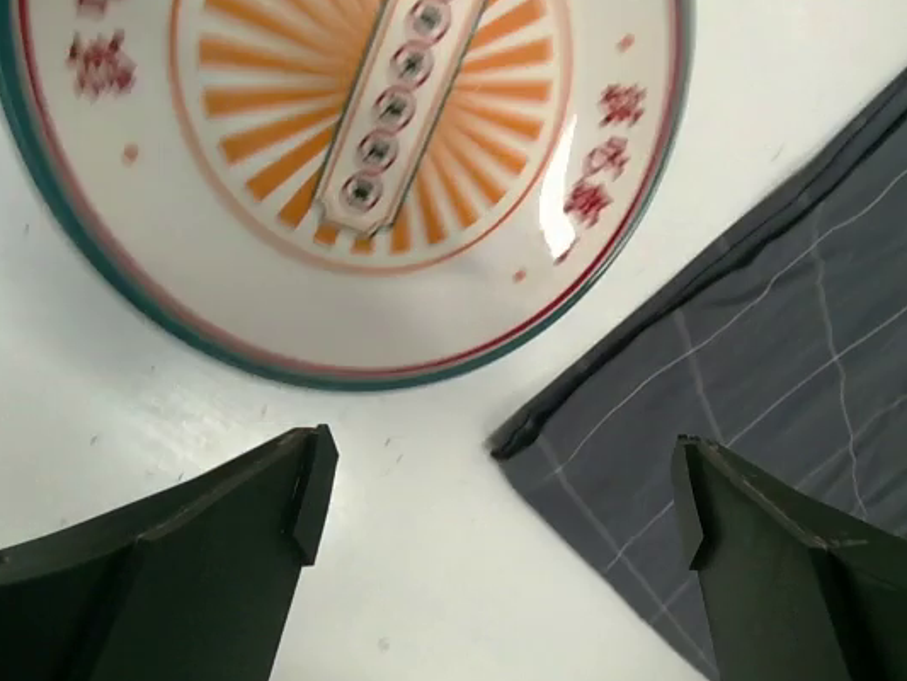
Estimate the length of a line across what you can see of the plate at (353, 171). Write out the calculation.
Actual size ≈ 19.7 cm
Edges: (31, 173), (661, 173)
Size in pixels = 661 − 31 = 630 px
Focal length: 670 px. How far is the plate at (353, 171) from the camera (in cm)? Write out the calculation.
Distance = focal length × actual size ÷ size in pixels = 670 × 19.7 ÷ 630 = 21.0 cm
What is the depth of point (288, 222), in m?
0.214
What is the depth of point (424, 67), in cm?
21.0
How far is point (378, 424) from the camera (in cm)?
27.4
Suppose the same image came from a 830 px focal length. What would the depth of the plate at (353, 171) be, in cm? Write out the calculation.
Distance = focal length × actual size ÷ size in pixels = 830 × 19.7 ÷ 630 = 26.0 cm
